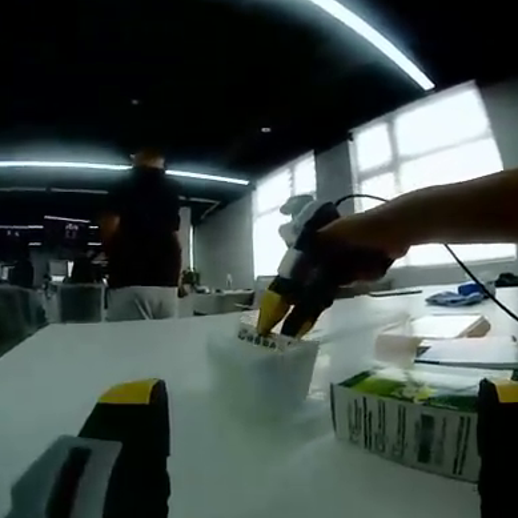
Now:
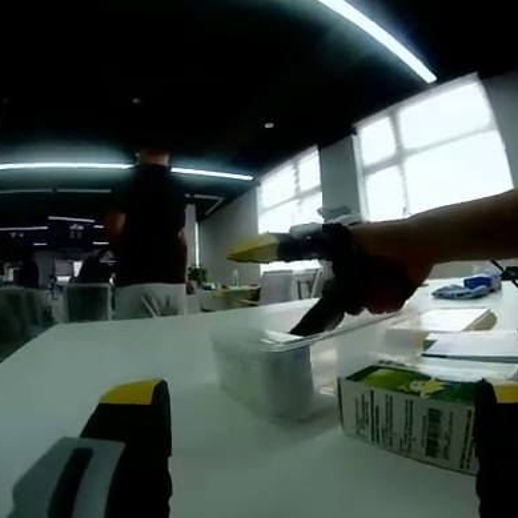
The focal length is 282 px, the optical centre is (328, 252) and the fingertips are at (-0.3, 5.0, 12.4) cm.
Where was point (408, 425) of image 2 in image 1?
[400, 431]
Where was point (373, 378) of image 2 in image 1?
[365, 384]
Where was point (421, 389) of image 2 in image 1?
[414, 395]
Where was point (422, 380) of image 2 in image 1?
[415, 386]
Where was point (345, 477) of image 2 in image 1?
[337, 481]
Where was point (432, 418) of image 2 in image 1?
[425, 424]
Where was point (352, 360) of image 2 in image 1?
[345, 366]
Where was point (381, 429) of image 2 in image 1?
[374, 435]
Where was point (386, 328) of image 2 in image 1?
[379, 333]
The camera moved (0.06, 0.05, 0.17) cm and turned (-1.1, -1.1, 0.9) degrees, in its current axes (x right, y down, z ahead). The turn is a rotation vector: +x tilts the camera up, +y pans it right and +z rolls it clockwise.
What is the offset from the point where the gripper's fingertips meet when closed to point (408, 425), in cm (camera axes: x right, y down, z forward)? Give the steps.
In image 1: (400, 431)
Lens distortion: too large to triangulate
Depth ~ 14.8 cm
Right of the camera ~ 5.0 cm
Down from the camera ~ 10.9 cm
Offset = (right, down, depth) - fingertips = (5.0, 10.9, 14.8) - (-0.3, 5.0, 12.4) = (5.3, 5.9, 2.4) cm
Between the fingers? no
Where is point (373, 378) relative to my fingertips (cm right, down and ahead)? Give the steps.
In image 1: (365, 384)
Lens distortion: too large to triangulate
Depth ~ 18.3 cm
Right of the camera ~ 3.2 cm
Down from the camera ~ 8.9 cm
Offset = (right, down, depth) - fingertips = (3.2, 8.9, 18.3) - (-0.3, 5.0, 12.4) = (3.5, 3.9, 5.9) cm
Between the fingers? no
